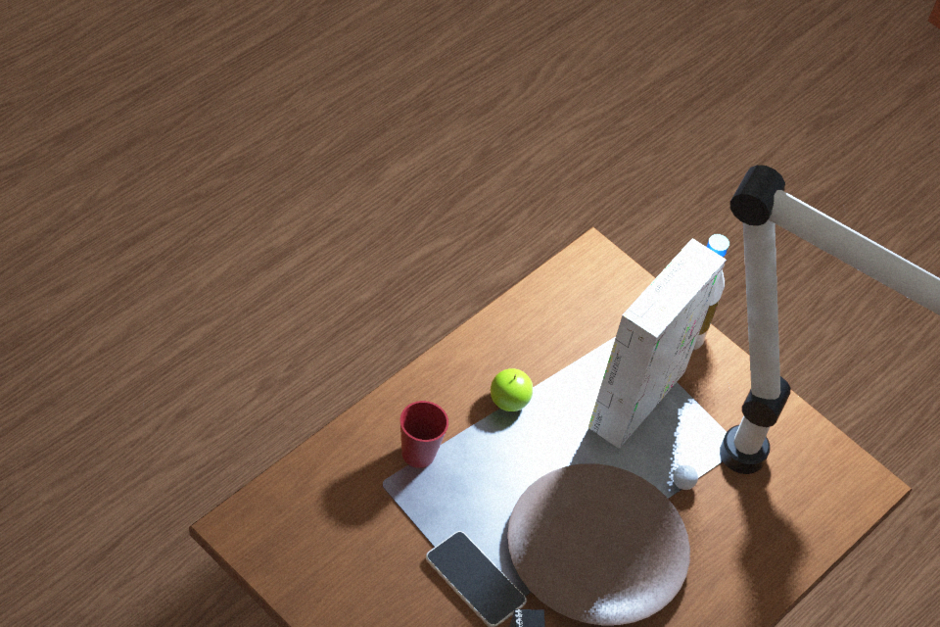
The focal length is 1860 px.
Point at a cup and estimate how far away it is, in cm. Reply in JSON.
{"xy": [422, 432], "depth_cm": 270.3}
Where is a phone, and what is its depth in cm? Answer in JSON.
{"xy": [476, 579], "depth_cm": 258.4}
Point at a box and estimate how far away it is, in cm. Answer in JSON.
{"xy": [655, 342], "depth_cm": 253.8}
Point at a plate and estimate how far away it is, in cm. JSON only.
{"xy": [598, 544], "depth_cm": 264.6}
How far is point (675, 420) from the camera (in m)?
2.794
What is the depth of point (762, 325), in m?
2.515
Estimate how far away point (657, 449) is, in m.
2.760
